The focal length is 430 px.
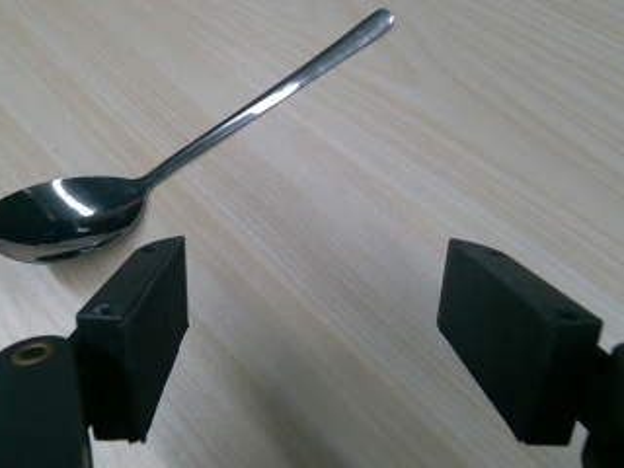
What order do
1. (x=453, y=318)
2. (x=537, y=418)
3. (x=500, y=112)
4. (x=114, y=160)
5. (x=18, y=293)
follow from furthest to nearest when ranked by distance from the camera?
(x=500, y=112)
(x=114, y=160)
(x=18, y=293)
(x=453, y=318)
(x=537, y=418)

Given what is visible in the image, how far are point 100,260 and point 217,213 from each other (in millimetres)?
44

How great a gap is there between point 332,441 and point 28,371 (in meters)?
0.09

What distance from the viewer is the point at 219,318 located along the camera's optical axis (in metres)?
0.14

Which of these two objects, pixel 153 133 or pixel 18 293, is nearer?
pixel 18 293

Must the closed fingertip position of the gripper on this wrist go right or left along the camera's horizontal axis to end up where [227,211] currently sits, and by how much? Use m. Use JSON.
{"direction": "left", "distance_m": 0.029}

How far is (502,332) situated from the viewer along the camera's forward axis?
82 mm

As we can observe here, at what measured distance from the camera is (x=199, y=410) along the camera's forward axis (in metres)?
0.12

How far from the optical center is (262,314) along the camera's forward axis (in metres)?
0.14

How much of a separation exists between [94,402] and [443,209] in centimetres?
13.0

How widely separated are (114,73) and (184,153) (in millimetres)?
54

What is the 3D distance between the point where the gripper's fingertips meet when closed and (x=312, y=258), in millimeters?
35

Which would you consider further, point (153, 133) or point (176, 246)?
point (153, 133)

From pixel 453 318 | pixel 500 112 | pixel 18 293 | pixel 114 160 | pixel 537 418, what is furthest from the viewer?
pixel 500 112

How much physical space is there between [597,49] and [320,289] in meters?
0.17

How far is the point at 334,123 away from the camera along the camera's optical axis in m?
0.17

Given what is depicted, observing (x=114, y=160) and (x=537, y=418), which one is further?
(x=114, y=160)

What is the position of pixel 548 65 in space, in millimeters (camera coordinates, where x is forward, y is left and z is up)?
(193, -102, 73)

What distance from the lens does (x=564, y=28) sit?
203 millimetres

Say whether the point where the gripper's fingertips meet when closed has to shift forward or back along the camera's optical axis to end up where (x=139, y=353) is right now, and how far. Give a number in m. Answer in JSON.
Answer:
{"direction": "back", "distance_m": 0.045}

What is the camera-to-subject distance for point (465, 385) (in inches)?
5.31

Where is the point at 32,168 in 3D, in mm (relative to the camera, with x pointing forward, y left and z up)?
(153, 107, 25)

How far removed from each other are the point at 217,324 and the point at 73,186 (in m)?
0.07

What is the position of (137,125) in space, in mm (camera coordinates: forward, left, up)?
(164, 70, 44)

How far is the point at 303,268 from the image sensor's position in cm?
14.6

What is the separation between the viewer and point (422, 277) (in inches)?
5.83

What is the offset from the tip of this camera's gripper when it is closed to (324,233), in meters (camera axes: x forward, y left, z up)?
(0.039, -0.006, 0.007)
